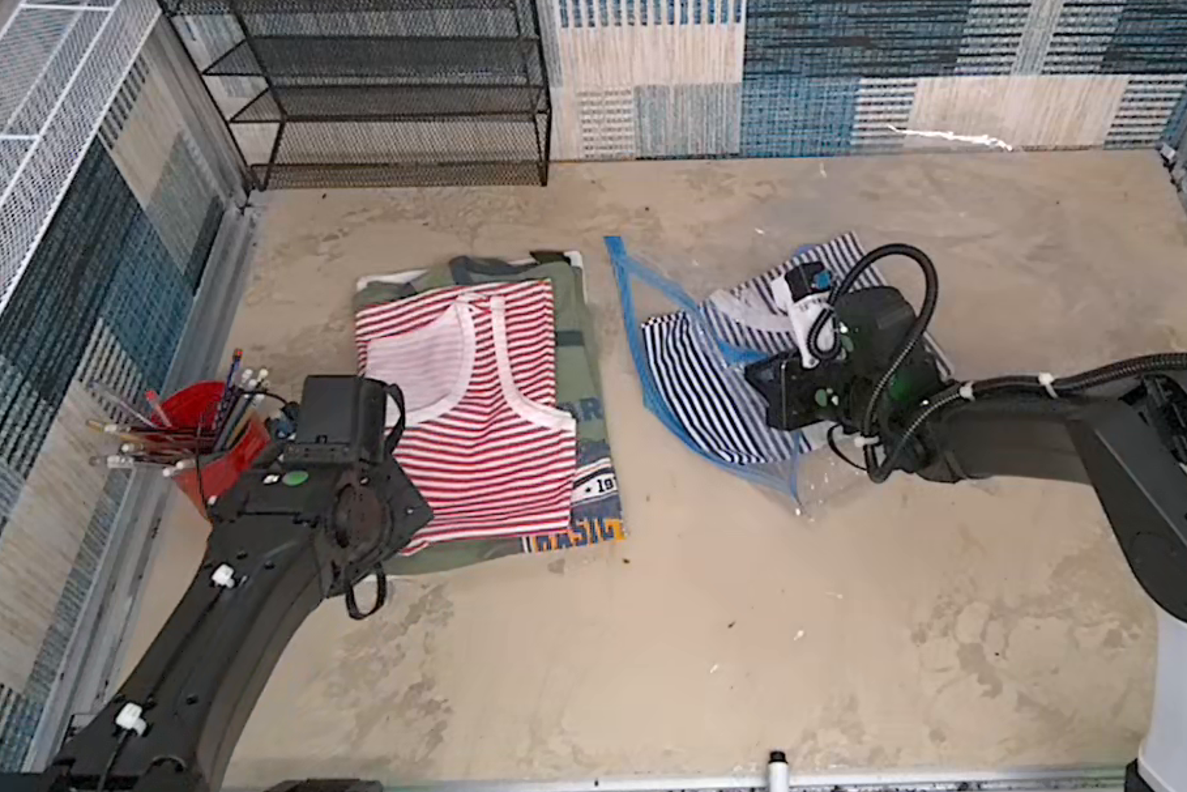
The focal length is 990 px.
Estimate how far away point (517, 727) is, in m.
0.825
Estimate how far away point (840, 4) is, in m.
1.106
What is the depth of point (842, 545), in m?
0.918
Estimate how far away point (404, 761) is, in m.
0.812
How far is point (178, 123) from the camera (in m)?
1.140
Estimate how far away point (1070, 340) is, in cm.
105.2
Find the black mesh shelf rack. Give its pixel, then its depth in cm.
(338, 29), 111.1 cm
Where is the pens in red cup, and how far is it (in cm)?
(156, 445), 87.1 cm
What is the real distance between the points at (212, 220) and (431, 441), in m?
0.515
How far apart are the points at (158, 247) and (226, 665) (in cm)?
73.7
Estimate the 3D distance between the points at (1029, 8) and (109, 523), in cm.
111.3
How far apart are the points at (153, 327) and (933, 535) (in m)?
0.846
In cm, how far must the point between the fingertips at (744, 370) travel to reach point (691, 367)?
6.9
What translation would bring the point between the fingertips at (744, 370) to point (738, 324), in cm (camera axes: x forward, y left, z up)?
6.9, 0.2, 4.2
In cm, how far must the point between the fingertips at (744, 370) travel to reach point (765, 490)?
12.4
